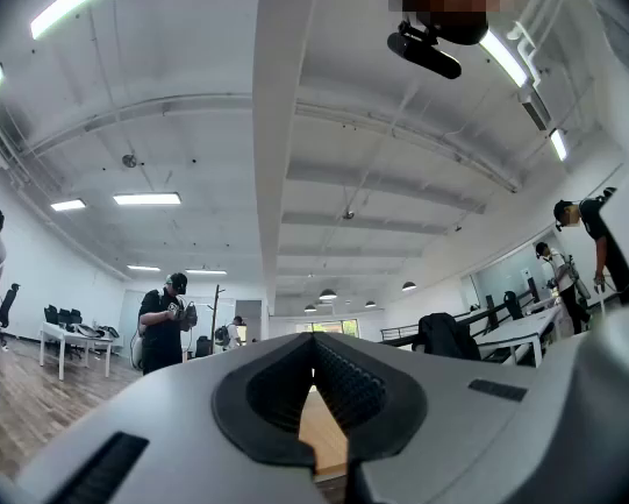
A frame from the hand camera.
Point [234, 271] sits 520 cm from the camera.
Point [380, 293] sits 651 cm from the camera.
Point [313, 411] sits 66 cm from the camera.
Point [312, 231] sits 432 cm from the camera.
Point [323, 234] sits 451 cm from the camera.
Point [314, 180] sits 273 cm from the camera.
